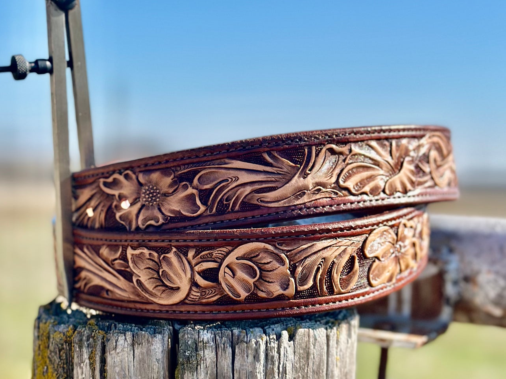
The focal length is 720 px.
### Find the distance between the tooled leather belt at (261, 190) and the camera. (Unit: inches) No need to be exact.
It's about 12 in away.

